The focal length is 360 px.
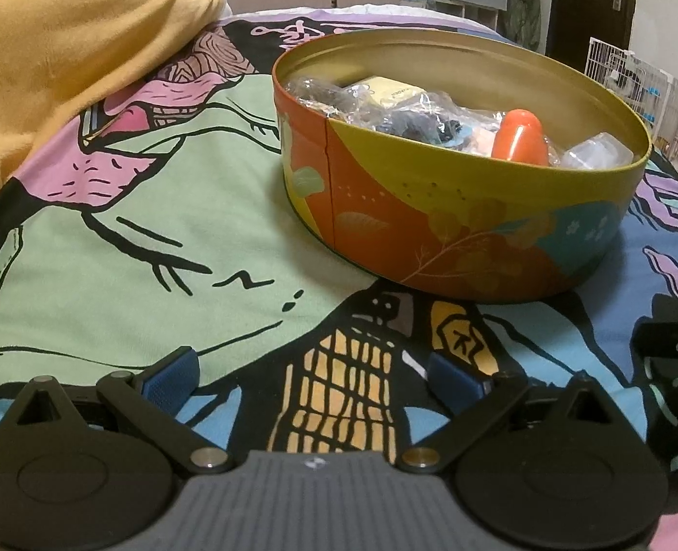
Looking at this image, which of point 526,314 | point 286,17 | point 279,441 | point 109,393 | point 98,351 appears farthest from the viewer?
point 286,17

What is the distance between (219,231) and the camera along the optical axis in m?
0.205

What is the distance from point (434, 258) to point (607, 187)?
0.092 m

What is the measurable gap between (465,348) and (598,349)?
0.076 meters

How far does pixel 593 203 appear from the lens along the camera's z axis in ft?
0.433

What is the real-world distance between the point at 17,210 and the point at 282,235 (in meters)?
0.232

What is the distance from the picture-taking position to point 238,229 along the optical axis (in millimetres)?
208

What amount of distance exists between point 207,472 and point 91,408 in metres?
0.048

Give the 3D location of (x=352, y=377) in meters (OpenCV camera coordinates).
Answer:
(0.006, 0.044, 0.151)

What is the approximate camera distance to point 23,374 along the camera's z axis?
114 millimetres

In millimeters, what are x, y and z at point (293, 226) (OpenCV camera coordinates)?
(-27, -29, 215)

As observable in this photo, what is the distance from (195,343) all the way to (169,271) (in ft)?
0.173

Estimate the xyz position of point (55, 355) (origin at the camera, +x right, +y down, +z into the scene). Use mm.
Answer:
(-133, 39, 130)

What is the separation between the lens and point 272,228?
0.212 metres

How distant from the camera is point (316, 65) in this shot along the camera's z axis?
0.268 meters

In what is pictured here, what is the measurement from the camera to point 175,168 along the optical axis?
253 millimetres

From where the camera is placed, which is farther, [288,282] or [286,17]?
[286,17]

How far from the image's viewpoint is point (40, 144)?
25.9 cm

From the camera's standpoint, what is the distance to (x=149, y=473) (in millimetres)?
50

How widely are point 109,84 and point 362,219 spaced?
398mm

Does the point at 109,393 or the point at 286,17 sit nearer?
the point at 109,393

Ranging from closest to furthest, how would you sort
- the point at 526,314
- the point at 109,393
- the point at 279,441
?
the point at 109,393 < the point at 279,441 < the point at 526,314

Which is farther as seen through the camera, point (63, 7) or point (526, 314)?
point (63, 7)
